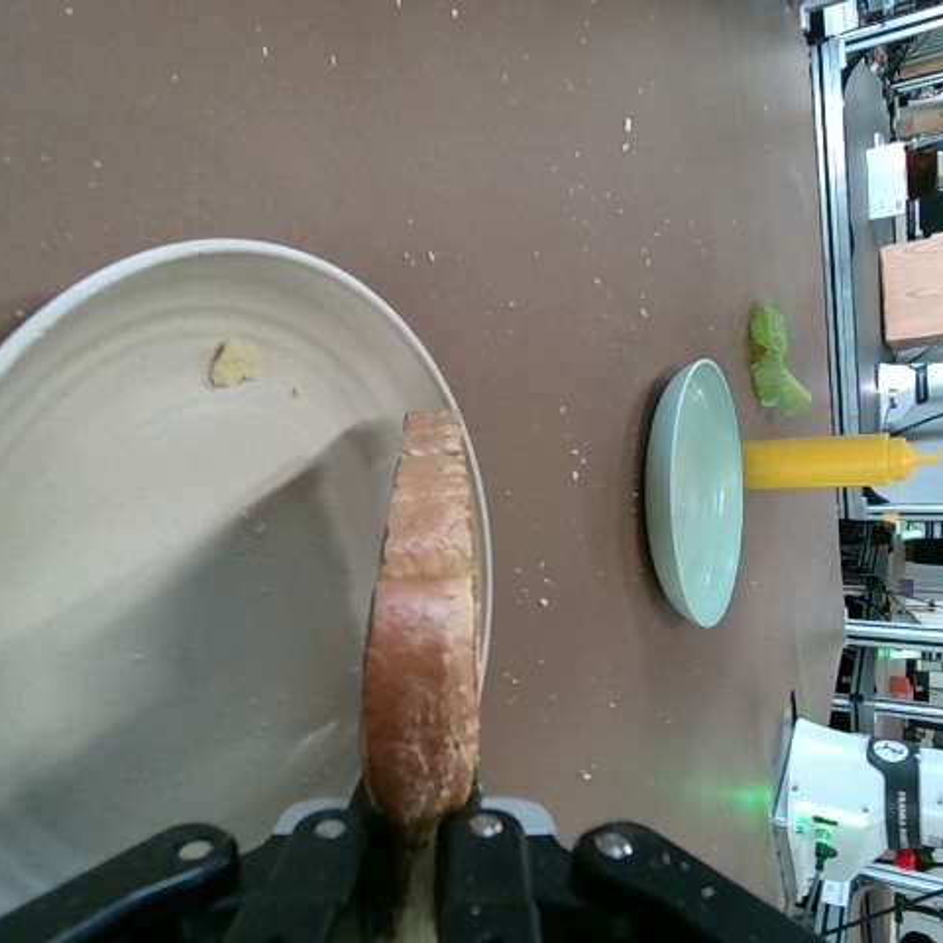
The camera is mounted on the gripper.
- Is the horizontal gap from the plate at [126, 570] to the left edge bigger than half the image width? Format: JSON
- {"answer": "no"}
- To centre the plate at [126, 570] by trimming the frame, which side should I trim, left or right? Format: JSON
- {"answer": "right"}
